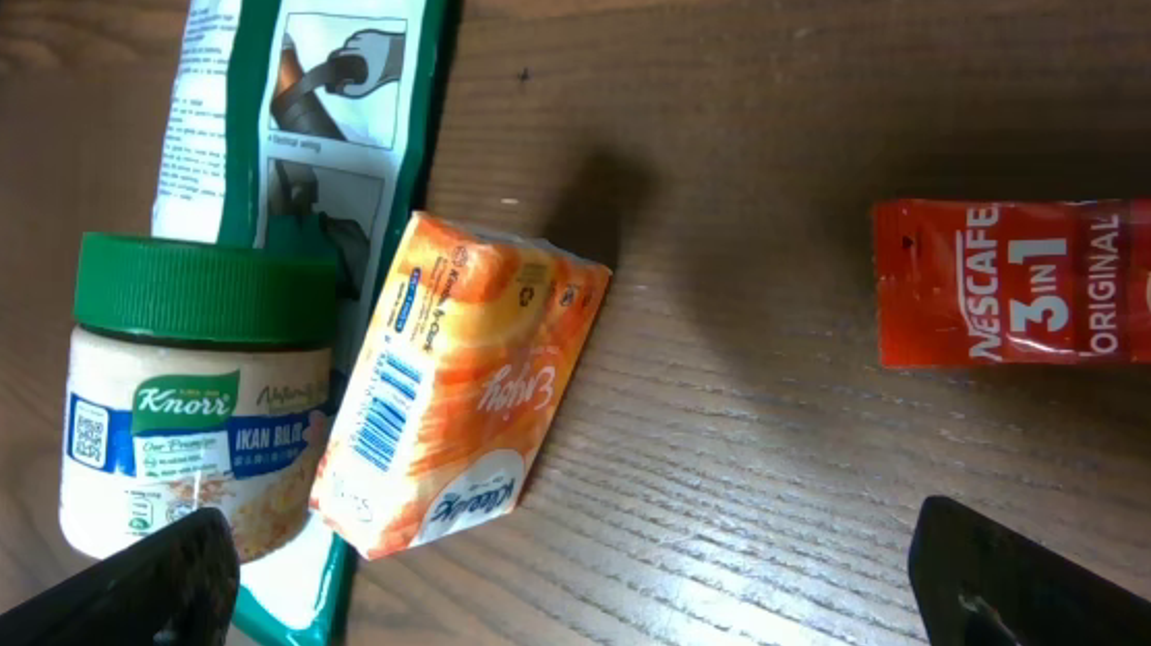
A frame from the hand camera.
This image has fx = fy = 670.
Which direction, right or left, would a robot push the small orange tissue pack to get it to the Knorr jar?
left
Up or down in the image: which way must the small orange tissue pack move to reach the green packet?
up
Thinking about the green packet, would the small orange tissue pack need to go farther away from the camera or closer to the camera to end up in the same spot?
farther
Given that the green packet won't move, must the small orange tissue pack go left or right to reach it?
left
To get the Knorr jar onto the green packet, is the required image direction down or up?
up
